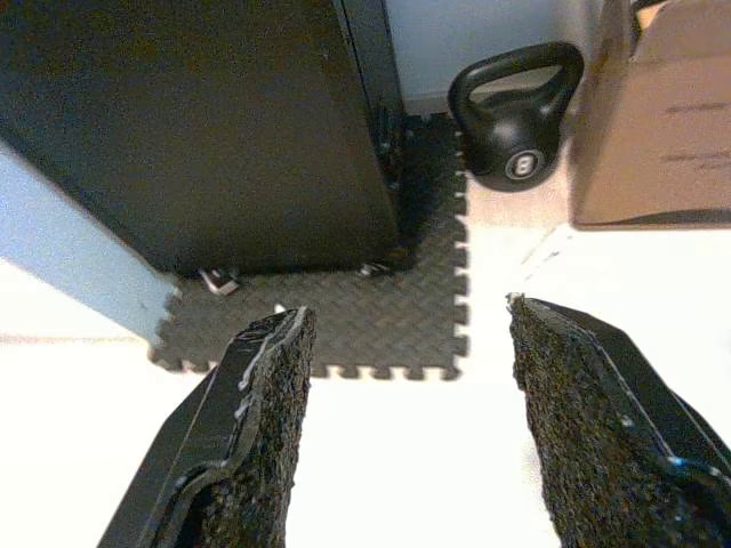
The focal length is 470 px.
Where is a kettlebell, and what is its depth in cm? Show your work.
Position in the image: (516, 114)
Opposite edges: (506, 53), (545, 177)
Size in pixels = √((545 − 506)² + (177 − 53)²) = 130 px
Real size ≈ 23.0 cm
Distance = focal length × real size / size in pixels = 470 × 23.0 / 130 = 83.2 cm
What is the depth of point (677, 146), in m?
0.619
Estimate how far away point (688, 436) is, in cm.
6.0
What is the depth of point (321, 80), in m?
0.466
